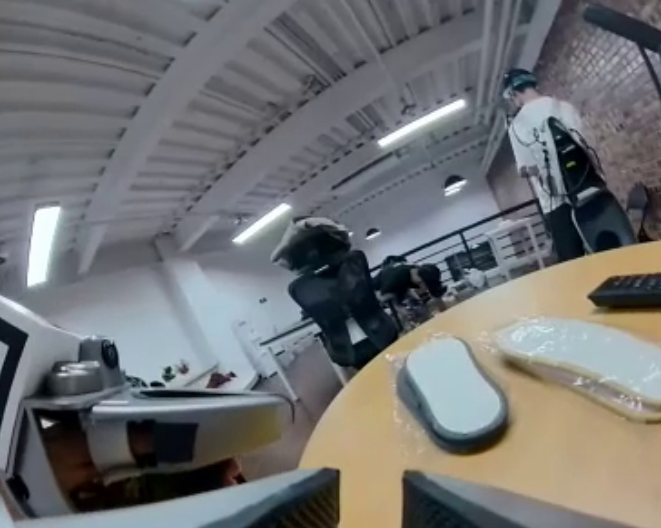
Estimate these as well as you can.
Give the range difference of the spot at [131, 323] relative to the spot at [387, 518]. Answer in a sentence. How much farther the spot at [131, 323] is than the spot at [387, 518] from the camera: 3388 mm.
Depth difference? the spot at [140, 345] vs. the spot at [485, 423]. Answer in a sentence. The offset in depth of the spot at [140, 345] relative to the spot at [485, 423] is 3306 mm.
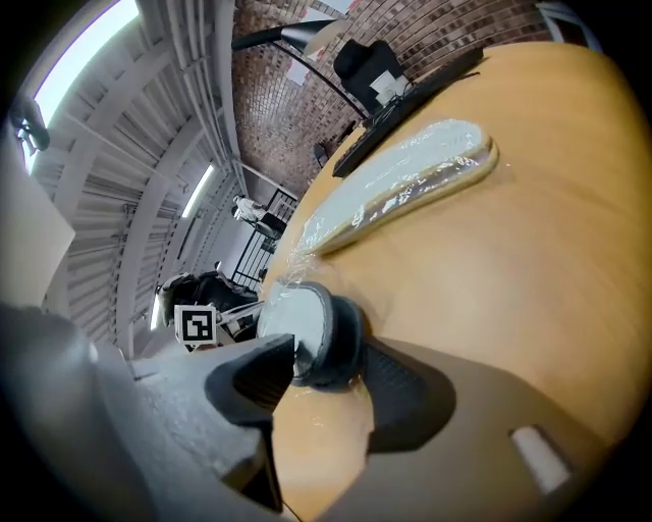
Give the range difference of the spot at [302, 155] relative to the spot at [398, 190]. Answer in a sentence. How much farther the spot at [302, 155] is than the spot at [398, 190] from the camera: 2405 mm.
